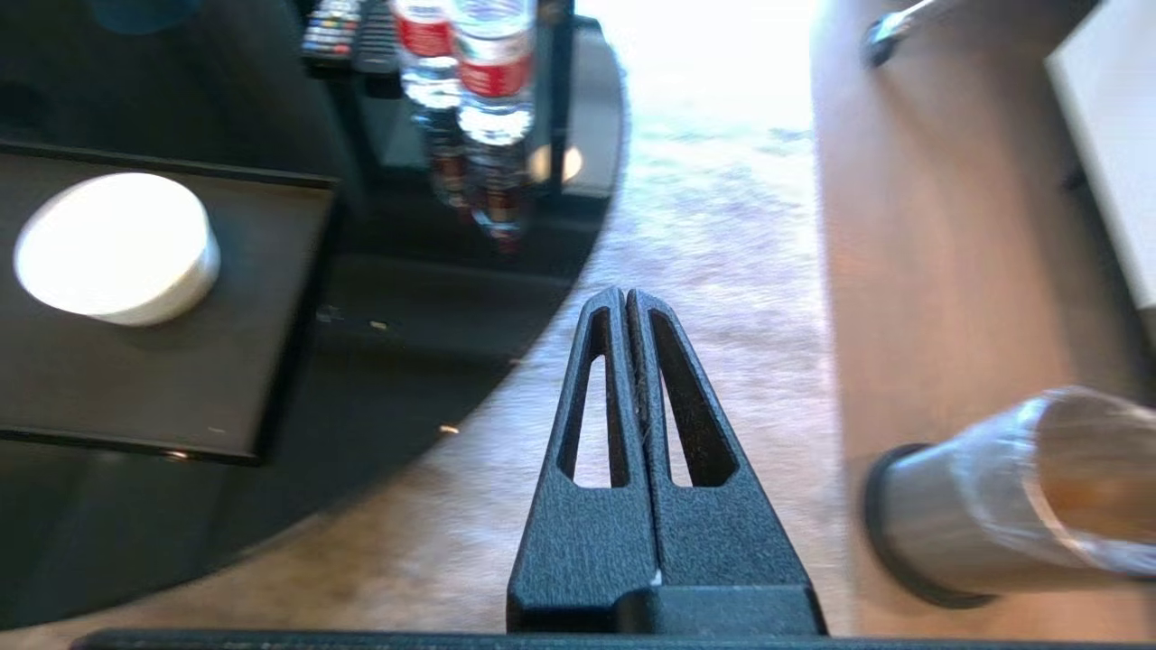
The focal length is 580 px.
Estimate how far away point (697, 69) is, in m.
1.24
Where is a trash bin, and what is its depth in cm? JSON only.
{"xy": [1002, 497], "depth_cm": 59.2}
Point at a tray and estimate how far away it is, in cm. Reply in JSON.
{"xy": [181, 378], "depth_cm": 42.2}
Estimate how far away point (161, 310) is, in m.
0.43
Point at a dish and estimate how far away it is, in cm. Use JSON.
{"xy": [117, 249], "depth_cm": 44.4}
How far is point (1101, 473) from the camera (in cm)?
66.3
